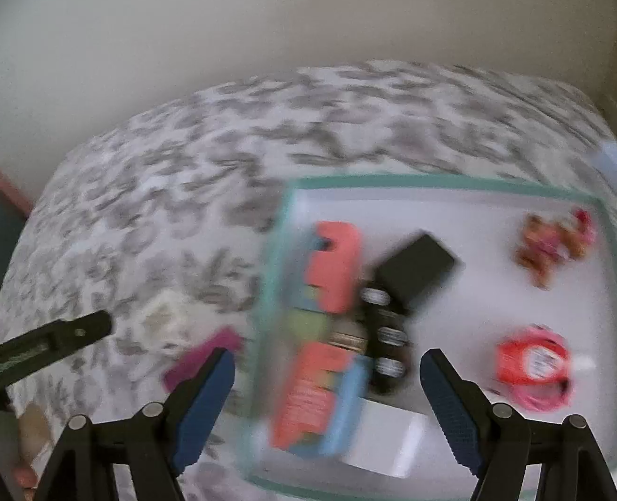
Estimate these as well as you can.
depth to pixel column 289, row 430:
0.140 metres
depth margin pixel column 109, row 363 over pixel column 512, row 359:
0.111 metres
estimated 3D distance, pixel column 483, row 135 to pixel column 109, row 363:
0.464 metres
pixel column 417, row 110 to pixel column 149, row 72 dist:
0.540 metres
lens-to-pixel column 483, row 135 distance:
0.251 metres
pixel column 485, row 222 depth:
0.208 metres
pixel column 417, row 110 distance from viewpoint:
0.294 metres
pixel column 149, row 72 camera range:
0.461 metres
